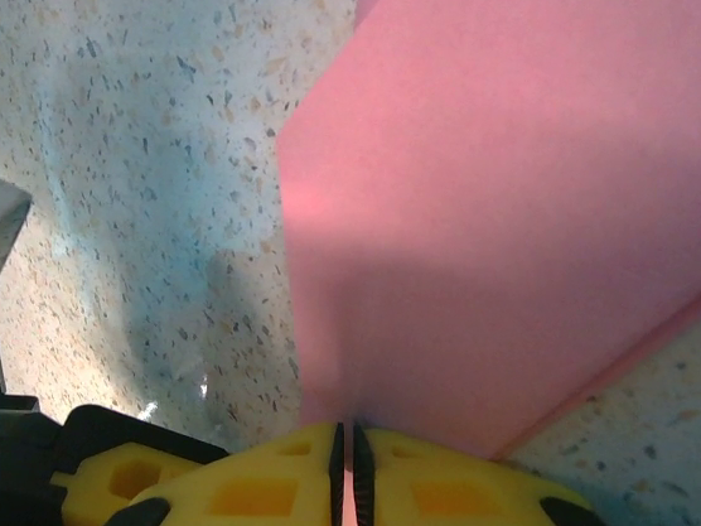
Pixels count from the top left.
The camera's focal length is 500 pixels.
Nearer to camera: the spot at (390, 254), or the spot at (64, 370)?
spot at (390, 254)
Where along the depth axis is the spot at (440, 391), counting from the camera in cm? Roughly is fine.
8
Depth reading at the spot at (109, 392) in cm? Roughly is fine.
18
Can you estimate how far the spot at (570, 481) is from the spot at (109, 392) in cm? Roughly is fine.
16
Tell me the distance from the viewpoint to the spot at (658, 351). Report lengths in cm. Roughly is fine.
6
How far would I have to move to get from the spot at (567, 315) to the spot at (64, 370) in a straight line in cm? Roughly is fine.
21
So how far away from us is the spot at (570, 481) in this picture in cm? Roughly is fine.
7
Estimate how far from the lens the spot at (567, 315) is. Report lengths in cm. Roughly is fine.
6
